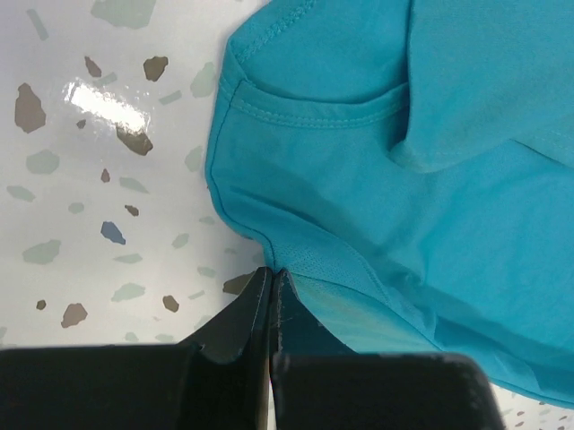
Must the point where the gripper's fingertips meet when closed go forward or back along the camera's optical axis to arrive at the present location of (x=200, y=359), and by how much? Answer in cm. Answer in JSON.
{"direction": "back", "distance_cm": 10.9}

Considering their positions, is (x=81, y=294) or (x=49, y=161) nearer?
(x=49, y=161)

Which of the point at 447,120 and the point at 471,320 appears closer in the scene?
the point at 447,120

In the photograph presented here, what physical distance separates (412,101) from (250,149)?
0.278 feet

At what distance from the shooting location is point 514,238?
249mm

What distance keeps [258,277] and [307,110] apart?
9.2 centimetres

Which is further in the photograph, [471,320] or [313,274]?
[471,320]

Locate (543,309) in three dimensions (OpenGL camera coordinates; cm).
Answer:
(20.9, -7.7, -28.8)

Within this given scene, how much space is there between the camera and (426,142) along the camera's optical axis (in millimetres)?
183

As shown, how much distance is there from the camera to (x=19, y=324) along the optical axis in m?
0.201

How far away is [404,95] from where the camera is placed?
18.1cm

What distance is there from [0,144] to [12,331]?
115 mm

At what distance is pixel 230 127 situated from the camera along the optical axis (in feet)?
0.568

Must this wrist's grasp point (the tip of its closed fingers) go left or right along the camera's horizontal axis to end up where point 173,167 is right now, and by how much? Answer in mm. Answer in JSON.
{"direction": "left", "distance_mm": 52}

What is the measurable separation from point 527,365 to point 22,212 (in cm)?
38.8

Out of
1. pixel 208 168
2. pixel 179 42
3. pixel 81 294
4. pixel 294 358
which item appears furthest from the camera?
pixel 81 294

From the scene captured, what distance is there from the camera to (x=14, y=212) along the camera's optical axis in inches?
6.71

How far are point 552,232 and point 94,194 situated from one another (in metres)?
0.300

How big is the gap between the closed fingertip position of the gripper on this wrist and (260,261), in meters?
0.067

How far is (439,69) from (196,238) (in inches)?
6.14

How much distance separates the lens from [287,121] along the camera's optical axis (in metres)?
0.177

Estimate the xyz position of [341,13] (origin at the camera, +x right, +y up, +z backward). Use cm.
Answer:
(2.2, 9.3, -15.7)

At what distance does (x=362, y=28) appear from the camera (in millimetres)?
162

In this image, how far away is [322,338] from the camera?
0.077 metres

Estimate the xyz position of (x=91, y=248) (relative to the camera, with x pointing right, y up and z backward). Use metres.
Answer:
(-0.109, -0.017, -0.188)

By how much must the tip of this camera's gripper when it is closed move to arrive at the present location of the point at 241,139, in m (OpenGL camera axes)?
(-0.018, 0.064, -0.029)

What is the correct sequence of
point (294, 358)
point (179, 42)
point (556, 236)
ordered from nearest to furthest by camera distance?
point (294, 358) → point (179, 42) → point (556, 236)
